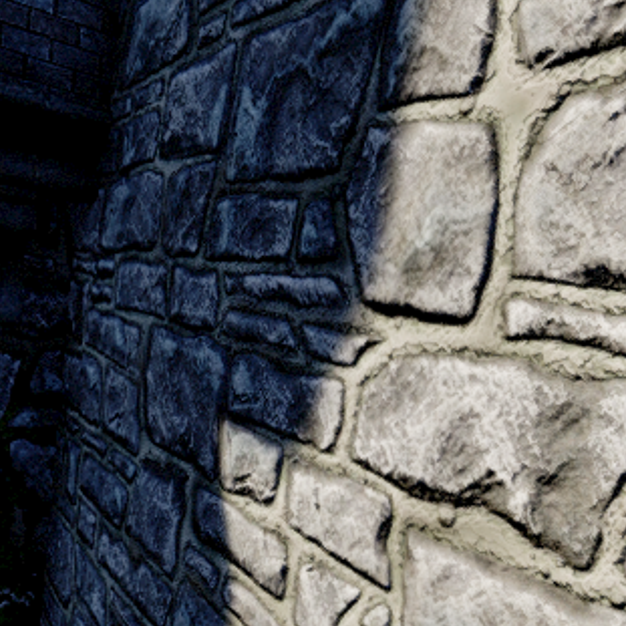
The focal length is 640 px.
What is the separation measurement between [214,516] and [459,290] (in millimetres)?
1482

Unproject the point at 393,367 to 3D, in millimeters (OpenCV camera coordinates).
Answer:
(226, 168, 1876)

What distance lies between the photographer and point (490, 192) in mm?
1692

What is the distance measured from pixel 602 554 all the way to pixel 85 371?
3.41 metres

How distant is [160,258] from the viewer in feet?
10.6

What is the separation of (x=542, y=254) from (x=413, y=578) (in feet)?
2.97

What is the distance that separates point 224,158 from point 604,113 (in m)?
1.66

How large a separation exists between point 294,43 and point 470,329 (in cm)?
134

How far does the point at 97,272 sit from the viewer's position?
3.98 m

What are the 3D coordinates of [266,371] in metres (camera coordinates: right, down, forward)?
(-0.18, 0.23, 2.39)

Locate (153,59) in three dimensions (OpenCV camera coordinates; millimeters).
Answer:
(-834, -1272, 3503)

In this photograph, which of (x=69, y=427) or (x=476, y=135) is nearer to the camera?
(x=476, y=135)

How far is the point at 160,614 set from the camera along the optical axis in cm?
291

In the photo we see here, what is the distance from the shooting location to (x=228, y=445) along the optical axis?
2553mm

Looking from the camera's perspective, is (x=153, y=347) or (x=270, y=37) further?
(x=153, y=347)

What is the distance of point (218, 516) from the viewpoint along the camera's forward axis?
2563 millimetres

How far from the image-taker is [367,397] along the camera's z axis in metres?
1.95

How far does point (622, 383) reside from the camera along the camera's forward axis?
136cm

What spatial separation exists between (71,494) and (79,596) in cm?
68

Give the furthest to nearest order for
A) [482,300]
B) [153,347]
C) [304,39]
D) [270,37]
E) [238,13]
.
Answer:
[153,347], [238,13], [270,37], [304,39], [482,300]

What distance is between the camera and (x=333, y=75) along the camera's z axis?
2.26 metres

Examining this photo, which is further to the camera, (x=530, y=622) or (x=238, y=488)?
(x=238, y=488)

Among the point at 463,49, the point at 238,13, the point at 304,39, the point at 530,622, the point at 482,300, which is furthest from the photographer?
the point at 238,13
